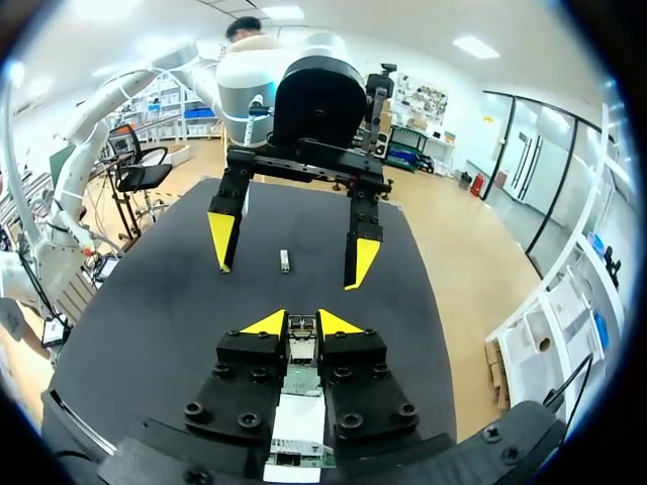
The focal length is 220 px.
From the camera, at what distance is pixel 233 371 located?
0.07m

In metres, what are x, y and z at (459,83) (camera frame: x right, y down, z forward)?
(2.922, -2.980, 2.561)

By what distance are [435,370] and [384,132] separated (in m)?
3.40

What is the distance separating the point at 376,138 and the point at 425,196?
1.17 meters

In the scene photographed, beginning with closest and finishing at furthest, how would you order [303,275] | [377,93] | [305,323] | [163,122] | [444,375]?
[305,323] → [444,375] → [303,275] → [377,93] → [163,122]

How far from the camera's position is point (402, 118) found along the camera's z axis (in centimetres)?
333.3

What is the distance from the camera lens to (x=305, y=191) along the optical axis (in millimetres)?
642

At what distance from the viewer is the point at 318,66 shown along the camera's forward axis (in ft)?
0.35

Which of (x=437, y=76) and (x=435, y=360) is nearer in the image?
(x=435, y=360)

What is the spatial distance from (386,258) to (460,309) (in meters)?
1.28

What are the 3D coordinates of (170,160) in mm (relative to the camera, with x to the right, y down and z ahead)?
(-1963, -1066, 2406)

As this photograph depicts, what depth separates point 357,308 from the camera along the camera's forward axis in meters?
0.34

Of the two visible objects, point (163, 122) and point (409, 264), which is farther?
point (163, 122)

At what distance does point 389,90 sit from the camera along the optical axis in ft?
5.77

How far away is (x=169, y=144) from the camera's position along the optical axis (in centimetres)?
305.7

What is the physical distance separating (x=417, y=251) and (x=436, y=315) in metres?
0.19

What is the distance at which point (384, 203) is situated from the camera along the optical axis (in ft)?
2.14
